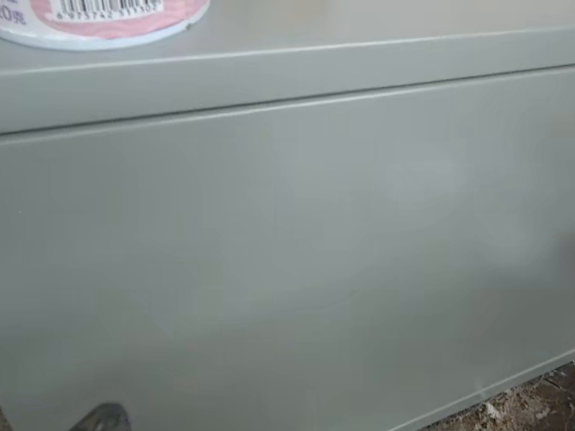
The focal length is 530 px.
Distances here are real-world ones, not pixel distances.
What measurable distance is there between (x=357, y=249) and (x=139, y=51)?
0.453 feet

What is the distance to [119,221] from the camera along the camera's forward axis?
0.207 m

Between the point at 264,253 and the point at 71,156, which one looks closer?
the point at 71,156

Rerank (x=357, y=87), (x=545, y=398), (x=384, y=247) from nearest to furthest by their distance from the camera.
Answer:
(x=357, y=87) → (x=384, y=247) → (x=545, y=398)

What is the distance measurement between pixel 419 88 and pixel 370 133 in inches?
1.04

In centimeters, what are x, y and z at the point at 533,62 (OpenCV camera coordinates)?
(10.8, -6.2, 20.9)

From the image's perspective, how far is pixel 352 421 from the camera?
398mm

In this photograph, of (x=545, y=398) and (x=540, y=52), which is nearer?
(x=540, y=52)

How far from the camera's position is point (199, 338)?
27.0 centimetres

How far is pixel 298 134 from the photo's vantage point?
20.1cm

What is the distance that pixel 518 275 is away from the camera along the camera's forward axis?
33.8cm

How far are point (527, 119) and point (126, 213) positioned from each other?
178mm

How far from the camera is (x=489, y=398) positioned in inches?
18.46

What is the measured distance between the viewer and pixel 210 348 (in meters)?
0.278

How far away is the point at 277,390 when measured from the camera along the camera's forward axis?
328 millimetres

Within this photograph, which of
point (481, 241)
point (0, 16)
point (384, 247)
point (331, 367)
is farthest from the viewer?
point (331, 367)

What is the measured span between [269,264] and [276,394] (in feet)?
0.363

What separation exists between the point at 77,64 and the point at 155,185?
0.050m

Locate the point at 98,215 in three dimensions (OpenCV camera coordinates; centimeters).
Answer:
(-6.3, -0.2, 20.2)

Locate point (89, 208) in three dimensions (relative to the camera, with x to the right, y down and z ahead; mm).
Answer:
(-65, -4, 199)

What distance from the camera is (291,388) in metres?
0.331

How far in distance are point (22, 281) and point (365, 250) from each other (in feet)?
0.460

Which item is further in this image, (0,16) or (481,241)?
(481,241)
